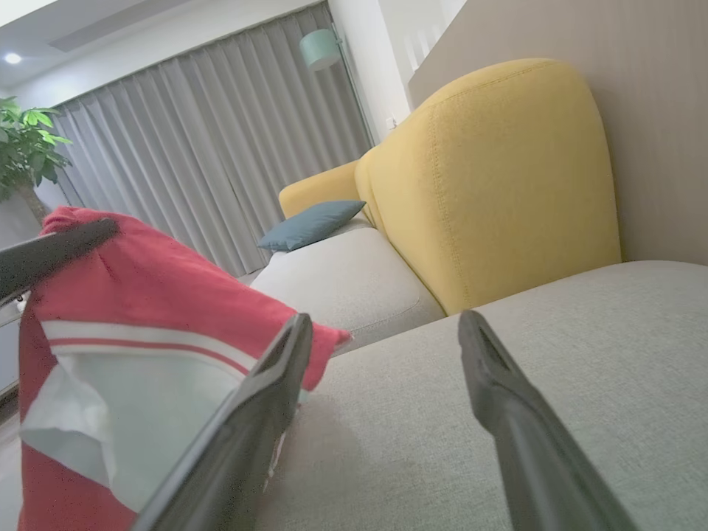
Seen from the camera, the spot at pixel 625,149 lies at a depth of 0.54 m.
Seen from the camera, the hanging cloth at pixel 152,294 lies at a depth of 0.22 m.
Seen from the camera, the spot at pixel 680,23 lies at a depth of 0.40 m.
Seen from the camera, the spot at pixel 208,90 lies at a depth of 3.56 m.
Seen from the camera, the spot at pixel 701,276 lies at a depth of 0.37 m.
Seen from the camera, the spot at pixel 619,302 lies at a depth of 0.37 m.
